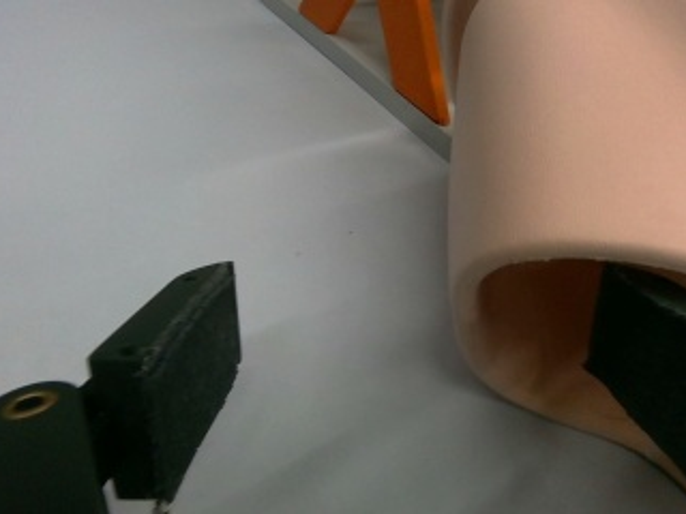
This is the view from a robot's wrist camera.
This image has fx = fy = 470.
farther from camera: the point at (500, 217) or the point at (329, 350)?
The point at (329, 350)
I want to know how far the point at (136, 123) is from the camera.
0.218 m
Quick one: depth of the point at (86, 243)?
0.165 m
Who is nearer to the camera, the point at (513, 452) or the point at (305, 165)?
The point at (513, 452)
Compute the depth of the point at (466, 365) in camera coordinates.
0.143 m
